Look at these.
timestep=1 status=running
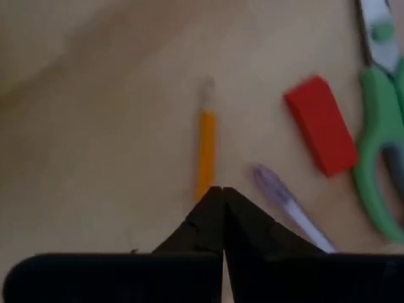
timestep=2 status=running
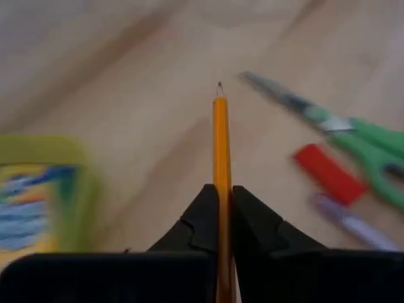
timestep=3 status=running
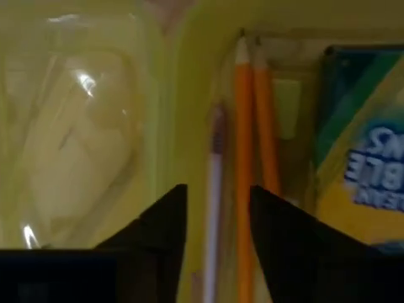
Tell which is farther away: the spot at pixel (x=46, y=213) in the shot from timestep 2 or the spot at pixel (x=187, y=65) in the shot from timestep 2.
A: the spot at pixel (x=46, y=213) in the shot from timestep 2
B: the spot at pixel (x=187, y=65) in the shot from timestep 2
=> B
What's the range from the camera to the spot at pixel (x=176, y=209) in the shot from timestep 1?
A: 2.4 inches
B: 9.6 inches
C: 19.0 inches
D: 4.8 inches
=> D
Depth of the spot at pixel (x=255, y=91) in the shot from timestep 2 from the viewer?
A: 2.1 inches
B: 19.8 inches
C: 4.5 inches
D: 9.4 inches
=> D
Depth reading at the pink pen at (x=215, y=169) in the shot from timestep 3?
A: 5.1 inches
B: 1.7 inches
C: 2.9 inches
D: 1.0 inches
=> A
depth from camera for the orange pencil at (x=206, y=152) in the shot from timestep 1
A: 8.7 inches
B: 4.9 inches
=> B
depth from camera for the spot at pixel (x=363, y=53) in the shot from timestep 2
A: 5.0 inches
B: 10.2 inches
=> B
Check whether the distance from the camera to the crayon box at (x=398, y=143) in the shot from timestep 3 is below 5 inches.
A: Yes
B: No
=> A
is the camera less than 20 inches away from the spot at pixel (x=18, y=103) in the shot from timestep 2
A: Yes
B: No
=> A
